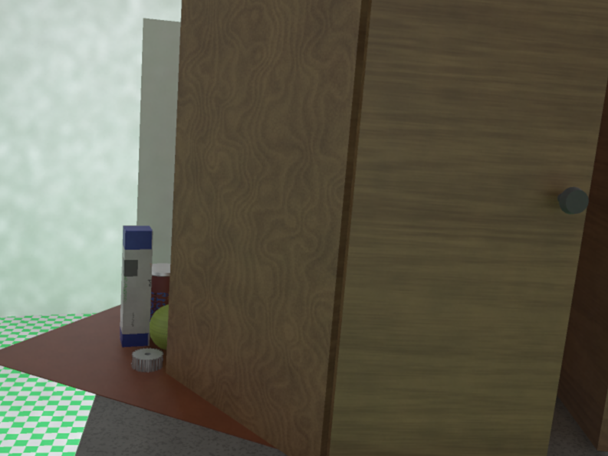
**Question:** Estimate the true distance between the box near (136,285) and the gear near (147,360).
**Answer:** About 5.2 inches.

**Question:** Estimate the true distance between the spot at pixel (550,131) and the spot at pixel (451,404).
**Answer:** About 11.9 inches.

**Question:** Estimate the true distance between the spot at pixel (440,375) and the spot at pixel (130,314).
**Answer:** About 20.7 inches.

**Question:** Estimate the true distance between the spot at pixel (366,57) and the spot at pixel (453,364).
**Answer:** About 13.0 inches.

**Question:** Say whether the spot at pixel (451,404) sits closer to the lens than the box near (136,285) does. (yes/no)
**Answer:** Yes.

**Question:** the gear near (147,360) further than 70 inches from cam
(yes/no)
**Answer:** No.

